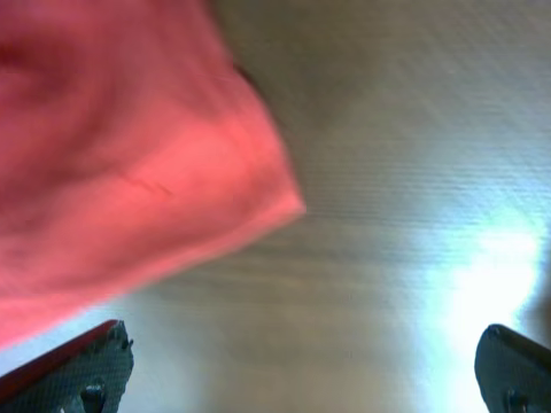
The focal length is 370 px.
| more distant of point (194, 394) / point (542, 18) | point (194, 394) |
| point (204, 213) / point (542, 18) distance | 144 mm |
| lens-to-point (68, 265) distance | 196 mm |
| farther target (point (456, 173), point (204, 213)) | point (204, 213) |
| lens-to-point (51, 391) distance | 69 mm |
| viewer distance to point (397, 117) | 135 mm |
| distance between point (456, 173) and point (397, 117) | 33 mm |
